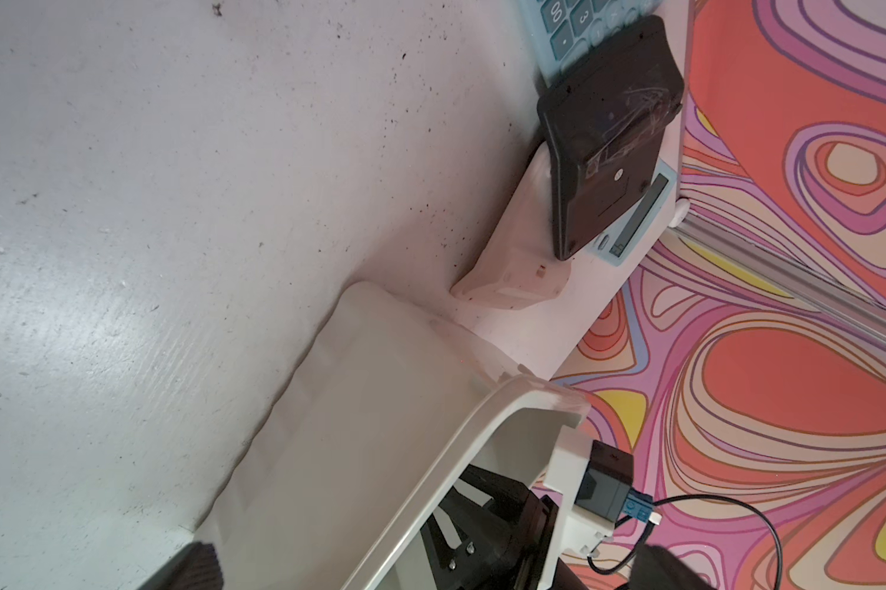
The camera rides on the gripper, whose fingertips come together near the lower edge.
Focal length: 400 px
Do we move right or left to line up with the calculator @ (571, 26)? Right
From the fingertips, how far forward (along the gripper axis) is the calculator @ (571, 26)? Around 10.0 in
